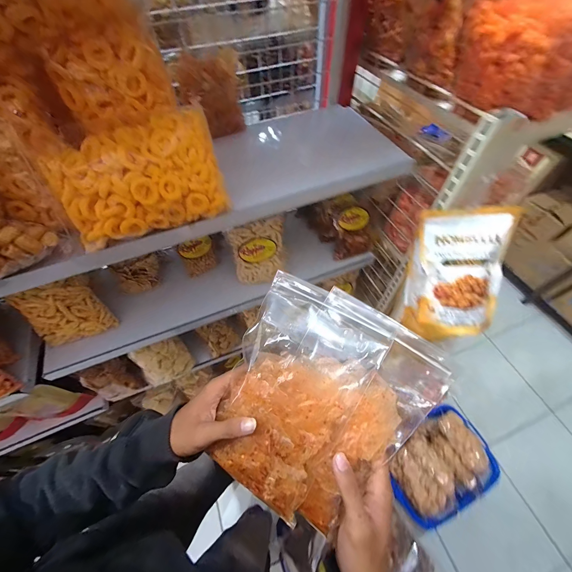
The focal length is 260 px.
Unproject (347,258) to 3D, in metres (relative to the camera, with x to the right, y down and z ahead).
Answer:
(0.180, -0.081, 0.754)

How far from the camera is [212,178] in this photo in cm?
38.2

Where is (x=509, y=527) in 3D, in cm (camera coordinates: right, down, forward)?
(98.4, 106.6, 113.4)

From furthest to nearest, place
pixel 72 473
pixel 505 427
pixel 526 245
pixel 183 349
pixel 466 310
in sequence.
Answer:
pixel 526 245 > pixel 505 427 > pixel 183 349 > pixel 466 310 > pixel 72 473

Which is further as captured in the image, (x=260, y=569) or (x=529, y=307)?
(x=529, y=307)

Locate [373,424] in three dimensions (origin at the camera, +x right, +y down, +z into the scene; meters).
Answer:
(0.089, 0.140, 0.261)

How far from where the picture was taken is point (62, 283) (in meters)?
0.553

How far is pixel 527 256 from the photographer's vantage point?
156.3cm

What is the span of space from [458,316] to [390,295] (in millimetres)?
255

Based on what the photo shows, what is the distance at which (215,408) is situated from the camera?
0.984ft

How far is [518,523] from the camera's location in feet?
3.671

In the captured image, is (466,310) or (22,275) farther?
(466,310)

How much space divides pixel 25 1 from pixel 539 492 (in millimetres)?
2125

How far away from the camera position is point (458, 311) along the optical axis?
0.532m

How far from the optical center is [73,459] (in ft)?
0.996

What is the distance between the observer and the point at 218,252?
77.1 cm

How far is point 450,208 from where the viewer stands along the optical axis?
0.498m

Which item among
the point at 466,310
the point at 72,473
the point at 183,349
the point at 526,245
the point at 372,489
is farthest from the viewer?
the point at 526,245

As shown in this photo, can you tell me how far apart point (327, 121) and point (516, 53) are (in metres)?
0.463

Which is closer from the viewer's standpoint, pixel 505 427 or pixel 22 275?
pixel 22 275

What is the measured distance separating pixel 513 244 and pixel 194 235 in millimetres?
1946

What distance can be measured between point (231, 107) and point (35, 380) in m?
0.772

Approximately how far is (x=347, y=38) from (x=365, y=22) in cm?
3.9
